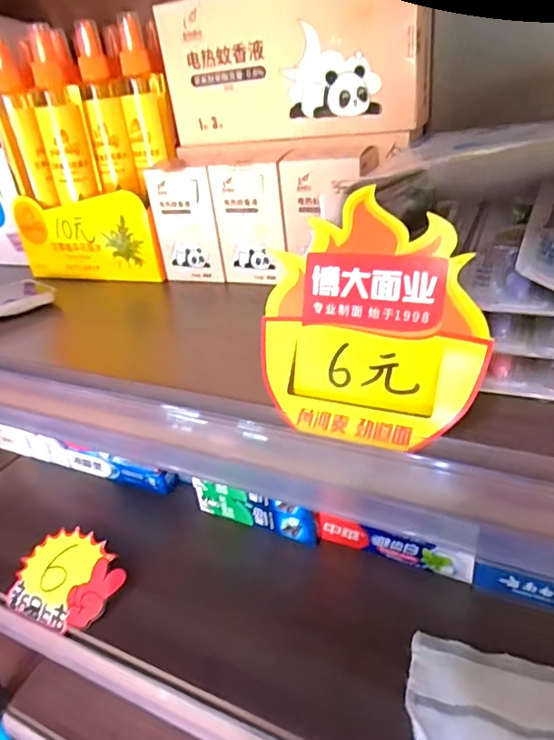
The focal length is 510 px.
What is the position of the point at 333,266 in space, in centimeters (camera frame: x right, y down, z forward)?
(3.1, -5.5, 27.3)

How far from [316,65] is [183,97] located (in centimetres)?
13.5

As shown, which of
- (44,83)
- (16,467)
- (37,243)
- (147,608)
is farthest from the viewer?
(16,467)

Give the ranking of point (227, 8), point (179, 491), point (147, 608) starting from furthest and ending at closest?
point (179, 491) > point (147, 608) > point (227, 8)

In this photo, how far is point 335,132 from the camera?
441 mm

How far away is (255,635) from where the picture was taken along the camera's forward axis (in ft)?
2.28

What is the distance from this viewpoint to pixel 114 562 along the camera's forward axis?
0.63m

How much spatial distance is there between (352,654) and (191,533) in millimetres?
286

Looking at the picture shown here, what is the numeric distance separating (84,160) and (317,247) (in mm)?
330

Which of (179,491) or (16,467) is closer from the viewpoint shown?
(179,491)

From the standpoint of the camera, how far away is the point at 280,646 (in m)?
0.69

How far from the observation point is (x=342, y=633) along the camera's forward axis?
70.9cm

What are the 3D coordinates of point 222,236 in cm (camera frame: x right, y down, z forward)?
(-5.0, -12.2, 46.6)

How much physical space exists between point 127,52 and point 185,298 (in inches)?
9.15

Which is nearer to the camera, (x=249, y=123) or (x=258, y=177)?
(x=258, y=177)

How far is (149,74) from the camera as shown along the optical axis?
1.602 ft

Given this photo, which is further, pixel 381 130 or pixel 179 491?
pixel 179 491

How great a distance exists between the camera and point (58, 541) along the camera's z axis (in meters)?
0.67

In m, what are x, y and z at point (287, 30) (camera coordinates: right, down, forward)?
(0.008, -0.273, 0.410)

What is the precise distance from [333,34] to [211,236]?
18.9 cm

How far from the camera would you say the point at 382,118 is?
0.42 m

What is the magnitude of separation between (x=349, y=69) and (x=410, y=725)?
0.58m

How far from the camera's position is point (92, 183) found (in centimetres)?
50.5
